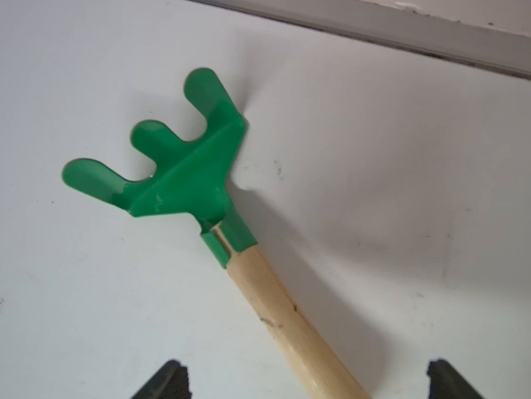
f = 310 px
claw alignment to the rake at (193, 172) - left: 52mm and up: 32mm
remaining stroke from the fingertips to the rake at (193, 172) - 74mm
